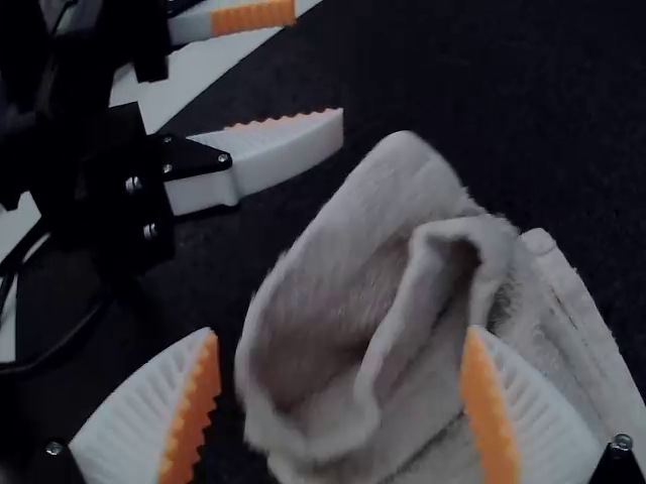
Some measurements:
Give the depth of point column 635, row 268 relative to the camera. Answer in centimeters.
17.5 centimeters
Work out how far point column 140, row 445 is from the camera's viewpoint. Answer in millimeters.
91 millimeters
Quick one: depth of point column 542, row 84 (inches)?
9.2 inches
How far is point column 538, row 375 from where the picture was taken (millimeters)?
111 millimeters
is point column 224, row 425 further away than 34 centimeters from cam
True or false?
false
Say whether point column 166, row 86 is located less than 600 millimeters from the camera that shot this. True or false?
true
